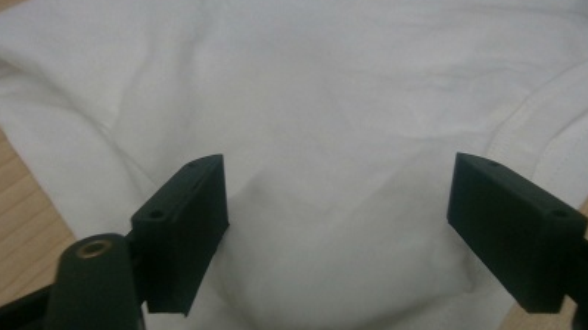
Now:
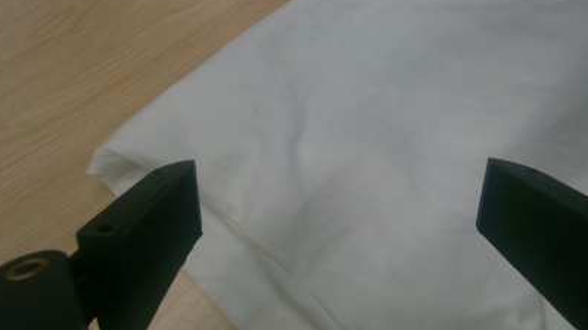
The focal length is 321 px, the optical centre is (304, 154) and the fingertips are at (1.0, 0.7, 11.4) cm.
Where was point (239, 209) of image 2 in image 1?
[114, 114]
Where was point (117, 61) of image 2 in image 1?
out of view
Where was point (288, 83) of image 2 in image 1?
out of view
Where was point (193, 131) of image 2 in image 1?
[74, 25]
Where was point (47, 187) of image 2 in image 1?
out of view
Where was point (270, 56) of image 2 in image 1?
out of view
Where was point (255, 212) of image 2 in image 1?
[131, 116]
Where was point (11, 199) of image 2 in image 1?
out of view
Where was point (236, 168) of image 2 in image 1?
[120, 70]
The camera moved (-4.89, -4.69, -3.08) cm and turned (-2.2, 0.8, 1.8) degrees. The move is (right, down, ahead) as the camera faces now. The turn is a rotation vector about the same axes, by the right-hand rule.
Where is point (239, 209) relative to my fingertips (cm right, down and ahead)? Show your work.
In image 1: (114, 114)
Lens distortion: small
Corrected for the turn = (114, 114) rotated by (2.2, -0.8, -1.8) degrees = (106, 107)
Disparity in x = 106 - 239 = -133 px
Pixels from centre = 106 - 304 = -198 px
Depth = (focal length * move right - pixels from centre * move ahead) / disparity = (321 * (-4.89) - (-198) * (-3.08)) / (-133) = (-1569.69 - 609.84) / (-133) = -2179.53 / (-133) = 16.4 cm
Right of the camera = (x - centre x) * depth / focal length = (239 - 304) * 16.4 / 321 = -3.3 cm
Down from the camera = (y - centre y) * depth / focal length = (209 - 154) * 16.4 / 321 = 2.8 cm
Offset = (right, down, depth) - fingertips = (-3.3, 2.8, 16.4) - (1.0, 0.7, 11.4) = (-4.3, 2.1, 5.0) cm
Would the fingertips close on that exact spot? no
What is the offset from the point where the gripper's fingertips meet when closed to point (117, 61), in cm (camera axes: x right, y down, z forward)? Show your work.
In image 1: out of view, so can't triangulate
Estimated depth: about 19.5 cm
Right of the camera: about -11.5 cm
Down from the camera: about -5.8 cm
Offset = (right, down, depth) - fingertips = (-11.5, -5.8, 19.5) - (1.0, 0.7, 11.4) = (-12.5, -6.5, 8.1) cm
Would the fingertips close on that exact spot? no
